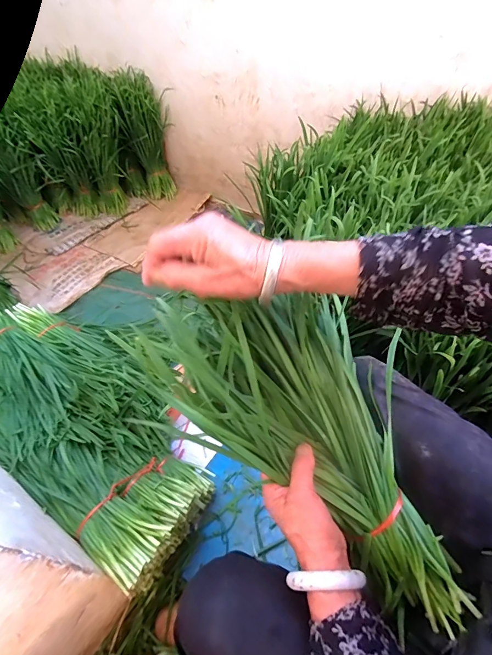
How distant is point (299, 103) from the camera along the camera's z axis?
1130mm

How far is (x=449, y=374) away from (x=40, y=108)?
159.6cm

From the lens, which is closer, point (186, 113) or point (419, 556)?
point (419, 556)

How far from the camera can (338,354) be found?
41.1 cm

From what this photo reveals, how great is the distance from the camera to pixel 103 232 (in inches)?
62.09

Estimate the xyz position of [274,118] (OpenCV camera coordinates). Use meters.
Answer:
(0.100, -0.739, 1.244)

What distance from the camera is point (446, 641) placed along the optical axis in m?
0.33

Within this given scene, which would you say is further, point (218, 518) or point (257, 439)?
point (218, 518)

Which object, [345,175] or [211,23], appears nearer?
[345,175]

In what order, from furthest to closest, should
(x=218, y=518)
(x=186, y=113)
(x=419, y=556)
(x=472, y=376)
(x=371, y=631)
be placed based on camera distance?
(x=186, y=113)
(x=218, y=518)
(x=472, y=376)
(x=419, y=556)
(x=371, y=631)

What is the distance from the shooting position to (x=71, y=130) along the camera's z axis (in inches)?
53.10

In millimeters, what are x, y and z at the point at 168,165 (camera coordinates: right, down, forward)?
(-364, -766, 1666)

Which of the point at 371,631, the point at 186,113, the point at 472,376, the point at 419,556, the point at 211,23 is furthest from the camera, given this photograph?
the point at 186,113

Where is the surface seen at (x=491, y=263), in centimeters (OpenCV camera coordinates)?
(18.0, -4.7, 25.9)

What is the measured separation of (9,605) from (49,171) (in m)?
1.52

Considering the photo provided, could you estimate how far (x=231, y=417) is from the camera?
35.4 centimetres

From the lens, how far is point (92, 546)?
59.1cm

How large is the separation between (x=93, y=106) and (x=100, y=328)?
2.740 feet

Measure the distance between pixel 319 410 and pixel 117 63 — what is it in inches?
67.90

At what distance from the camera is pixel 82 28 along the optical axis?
1.43m

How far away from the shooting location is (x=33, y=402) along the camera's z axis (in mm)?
772

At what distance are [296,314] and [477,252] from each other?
18.6cm

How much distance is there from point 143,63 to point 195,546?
167.5cm
